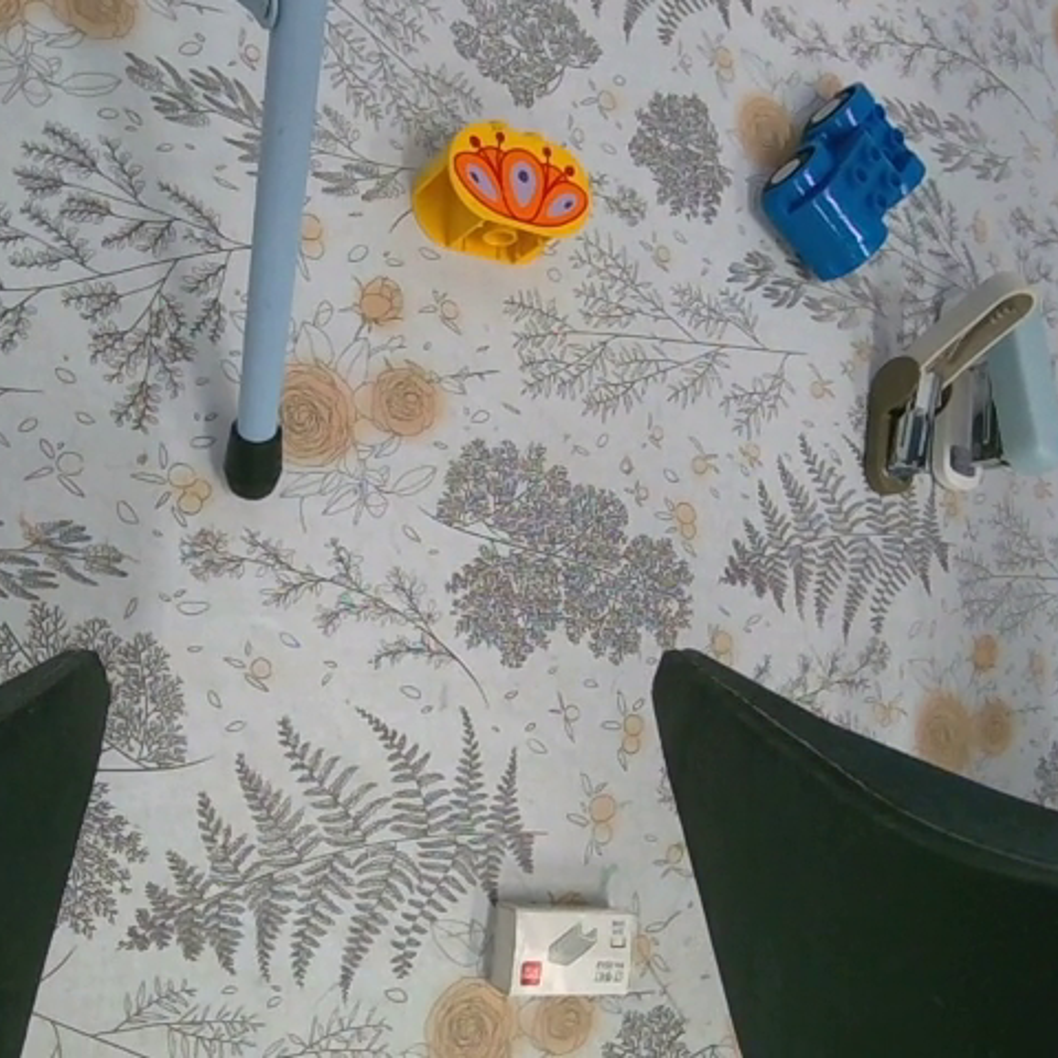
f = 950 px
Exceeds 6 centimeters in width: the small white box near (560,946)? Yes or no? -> no
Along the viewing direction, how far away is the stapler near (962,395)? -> approximately 47.4 centimeters
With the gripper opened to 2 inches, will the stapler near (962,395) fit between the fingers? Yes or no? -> no
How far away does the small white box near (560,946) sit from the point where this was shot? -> approximately 35.4 centimeters
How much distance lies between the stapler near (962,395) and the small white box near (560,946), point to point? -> approximately 33.9 centimeters
